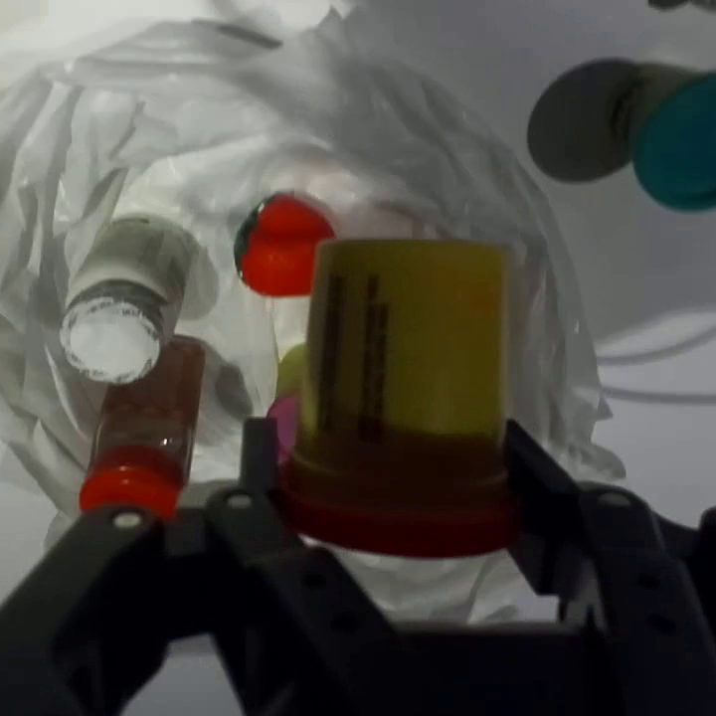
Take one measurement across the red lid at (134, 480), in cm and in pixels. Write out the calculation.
Physical size ≈ 3.8 cm
Endpoints: (88, 475), (182, 486)
Size in pixels = √((182 - 88)² + (486 - 475)²) = 95 px
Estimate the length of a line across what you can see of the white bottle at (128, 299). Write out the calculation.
Physical size ≈ 4.5 cm
Endpoints: (69, 284), (179, 312)
Size in pixels = √((179 - 69)² + (312 - 284)²) = 114 px
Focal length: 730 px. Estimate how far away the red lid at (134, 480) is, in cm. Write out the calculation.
Depth = focal length × physical size / size in pixels = 730 × 3.8 / 95 = 29.2 cm
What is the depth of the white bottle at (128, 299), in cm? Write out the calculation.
Depth = focal length × physical size / size in pixels = 730 × 4.5 / 114 = 28.8 cm
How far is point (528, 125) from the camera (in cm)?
31.5
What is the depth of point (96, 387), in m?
0.345
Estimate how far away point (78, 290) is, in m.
0.281
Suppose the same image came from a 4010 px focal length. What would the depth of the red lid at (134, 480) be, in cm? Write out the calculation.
Depth = focal length × physical size / size in pixels = 4010 × 3.8 / 95 = 160.4 cm
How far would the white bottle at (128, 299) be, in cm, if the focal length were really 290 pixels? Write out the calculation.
Depth = focal length × physical size / size in pixels = 290 × 4.5 / 114 = 11.4 cm
